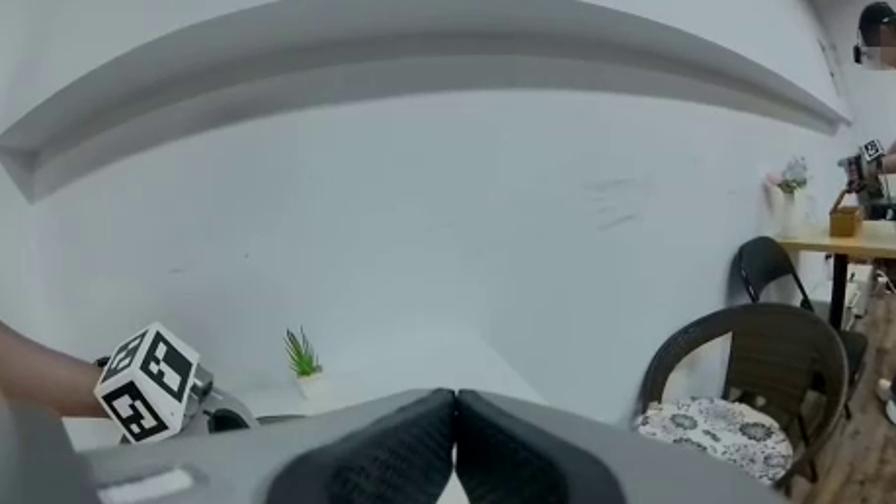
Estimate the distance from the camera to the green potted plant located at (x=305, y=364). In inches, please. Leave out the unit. 20.2
